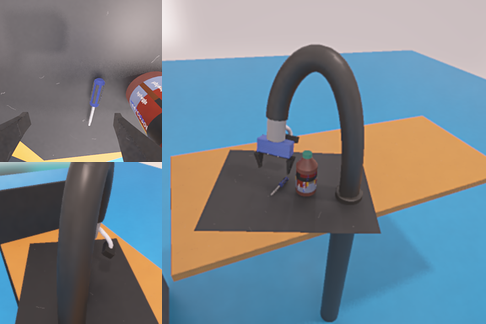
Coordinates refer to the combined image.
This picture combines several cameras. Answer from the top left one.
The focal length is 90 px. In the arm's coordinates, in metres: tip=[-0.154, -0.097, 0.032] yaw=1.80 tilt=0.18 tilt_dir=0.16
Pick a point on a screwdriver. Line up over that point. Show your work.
Screwdriver: pixel (95, 95)
Where the gripper would land: (77, 91)
Offset right in the picture ≈ 0.029 m
Offset up in the picture ≈ 0.005 m, ignoring height (the point only appears below the landing spot because of the viewpoint)
Picture right, in the arm's axes = (cos(yaw), sin(yaw)) = (cos(1.80), sin(1.80)) = (-0.227, 0.974)
Picture up, in the arm's axes = (-sin(yaw), cos(yaw)) = (-0.974, -0.227)
Move = offset right · picture right + offset up · picture up = 0.029 · (-0.227, 0.974) + 0.005 · (-0.974, -0.227) = (-0.011, 0.027) m
Target = tip + move = (-0.154, -0.097) + (-0.011, 0.027) = (-0.165, -0.070) m
Distance to move = √((-0.011)² + 0.027²) = 0.029 m
Lined up before the move (within 0.02 m)? 0.029 ≥ 0.02, so no
